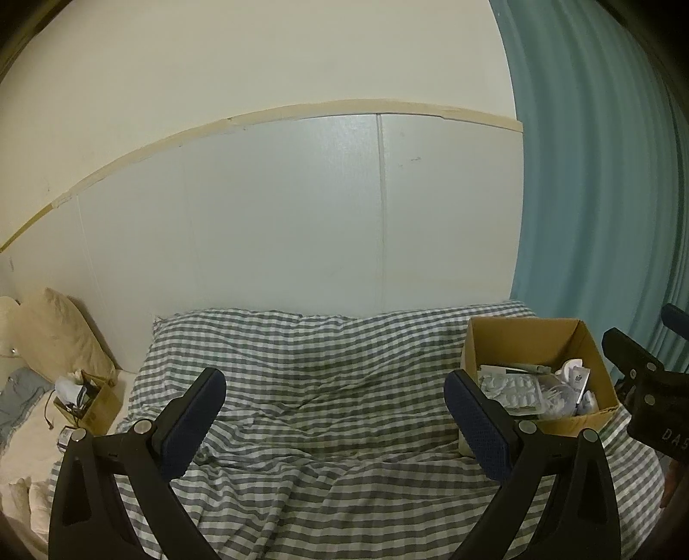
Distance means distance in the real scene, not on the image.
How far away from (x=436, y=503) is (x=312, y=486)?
0.13 metres

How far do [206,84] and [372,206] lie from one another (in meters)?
0.41

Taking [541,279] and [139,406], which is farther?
[541,279]

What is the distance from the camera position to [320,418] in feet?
1.21

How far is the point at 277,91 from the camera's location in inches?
14.52

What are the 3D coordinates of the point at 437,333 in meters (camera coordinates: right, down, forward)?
(0.173, 0.072, 0.441)

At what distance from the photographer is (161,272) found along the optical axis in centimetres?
49.6

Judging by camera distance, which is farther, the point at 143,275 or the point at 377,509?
the point at 143,275

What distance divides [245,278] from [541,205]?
0.72m

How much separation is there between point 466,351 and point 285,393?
28.8 cm

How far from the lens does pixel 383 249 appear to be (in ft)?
1.61

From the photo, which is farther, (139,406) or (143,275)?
(143,275)

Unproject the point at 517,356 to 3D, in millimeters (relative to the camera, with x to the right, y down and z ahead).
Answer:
(291, 104, 353)

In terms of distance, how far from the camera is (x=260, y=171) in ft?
1.40

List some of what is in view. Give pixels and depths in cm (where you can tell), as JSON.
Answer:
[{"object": "checked blanket", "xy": [327, 379], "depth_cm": 42.8}, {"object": "beige pillow", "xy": [65, 336]}]

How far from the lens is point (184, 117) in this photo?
1.214 feet

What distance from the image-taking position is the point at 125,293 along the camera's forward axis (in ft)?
1.68

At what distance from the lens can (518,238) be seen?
0.48 m
